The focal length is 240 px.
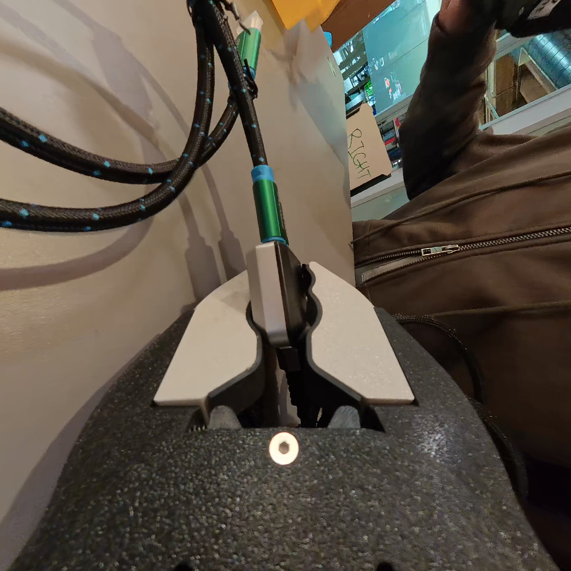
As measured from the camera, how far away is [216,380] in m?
0.067

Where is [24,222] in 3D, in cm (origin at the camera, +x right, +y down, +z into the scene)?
(-6.7, -1.6, 6.1)

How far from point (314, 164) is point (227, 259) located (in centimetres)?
22.0

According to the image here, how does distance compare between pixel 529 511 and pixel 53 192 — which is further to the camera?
pixel 529 511

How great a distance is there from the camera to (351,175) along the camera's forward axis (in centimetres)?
83.0

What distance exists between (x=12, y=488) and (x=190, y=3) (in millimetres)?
172

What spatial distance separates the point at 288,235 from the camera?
21.4 centimetres

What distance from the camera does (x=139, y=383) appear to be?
67 millimetres

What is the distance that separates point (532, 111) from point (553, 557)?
261.5 cm

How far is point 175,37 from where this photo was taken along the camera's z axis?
15.4 cm

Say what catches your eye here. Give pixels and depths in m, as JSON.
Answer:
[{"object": "brown zipped jacket", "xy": [463, 247], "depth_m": 0.258}, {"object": "beige table", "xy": [77, 309], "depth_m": 0.085}, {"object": "green metal plug", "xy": [269, 213], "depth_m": 0.098}, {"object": "small grey-and-black adapter box", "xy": [268, 296], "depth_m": 0.085}, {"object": "cardboard sign", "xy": [367, 154], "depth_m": 0.800}]

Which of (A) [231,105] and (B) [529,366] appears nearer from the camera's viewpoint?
(A) [231,105]

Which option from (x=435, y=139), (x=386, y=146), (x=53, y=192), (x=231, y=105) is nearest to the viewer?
(x=53, y=192)

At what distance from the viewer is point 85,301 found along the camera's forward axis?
8.7cm

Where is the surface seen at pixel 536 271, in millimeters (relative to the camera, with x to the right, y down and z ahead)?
(223, -12, 213)

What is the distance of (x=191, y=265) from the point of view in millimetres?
127

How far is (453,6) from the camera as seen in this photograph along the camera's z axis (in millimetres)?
304

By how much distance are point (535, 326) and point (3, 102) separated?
339mm
